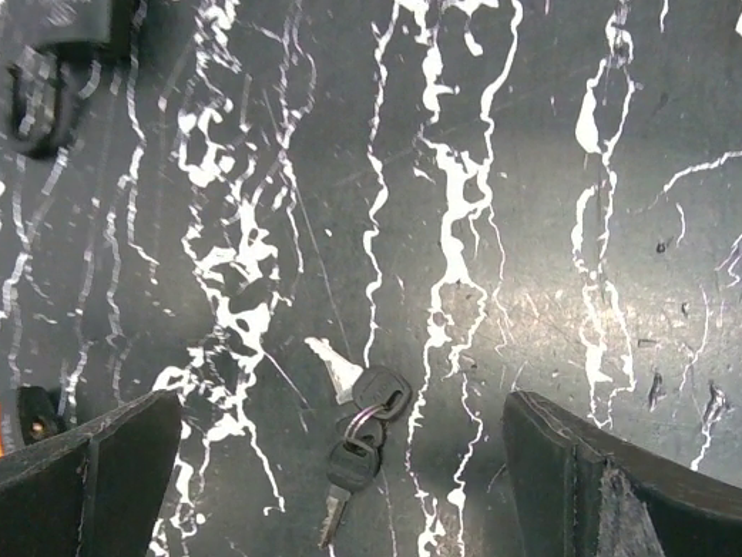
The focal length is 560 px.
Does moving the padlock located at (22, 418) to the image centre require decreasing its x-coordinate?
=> No.
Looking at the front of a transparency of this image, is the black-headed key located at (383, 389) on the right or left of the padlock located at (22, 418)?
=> Right.
